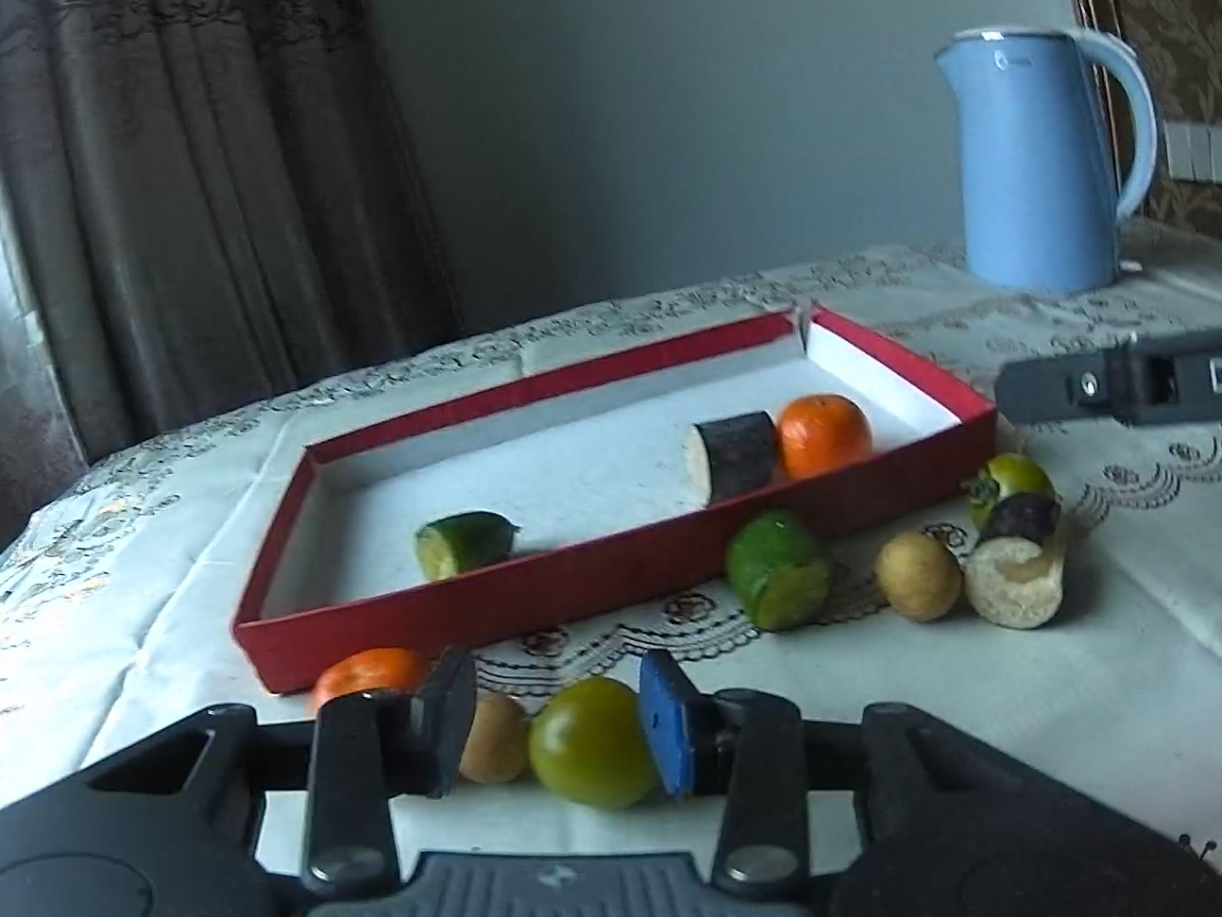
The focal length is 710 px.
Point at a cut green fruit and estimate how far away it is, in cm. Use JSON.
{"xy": [452, 546], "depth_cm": 26.6}
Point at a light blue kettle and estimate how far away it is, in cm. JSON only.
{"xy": [1045, 205], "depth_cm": 44.0}
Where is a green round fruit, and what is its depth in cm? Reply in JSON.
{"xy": [588, 751], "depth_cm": 16.6}
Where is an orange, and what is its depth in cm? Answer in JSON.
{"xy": [824, 432], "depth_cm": 27.3}
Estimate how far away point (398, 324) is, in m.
1.266
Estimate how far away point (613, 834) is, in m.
0.166
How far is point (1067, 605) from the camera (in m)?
0.188
